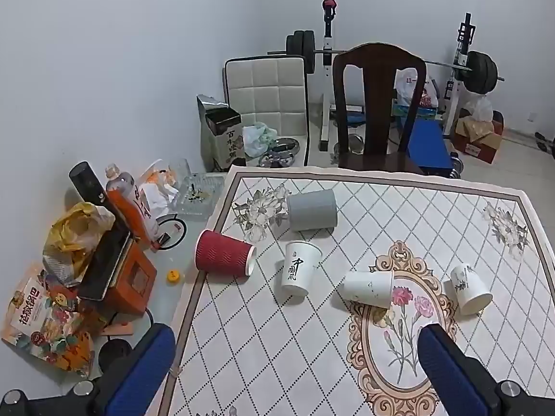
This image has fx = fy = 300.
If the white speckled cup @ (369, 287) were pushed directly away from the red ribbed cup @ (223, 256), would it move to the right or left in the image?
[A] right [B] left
[A]
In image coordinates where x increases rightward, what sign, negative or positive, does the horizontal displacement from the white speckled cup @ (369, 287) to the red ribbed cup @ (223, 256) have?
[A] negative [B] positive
[A]
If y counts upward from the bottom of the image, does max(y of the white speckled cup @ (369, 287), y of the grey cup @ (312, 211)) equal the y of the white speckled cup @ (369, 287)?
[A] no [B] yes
[A]
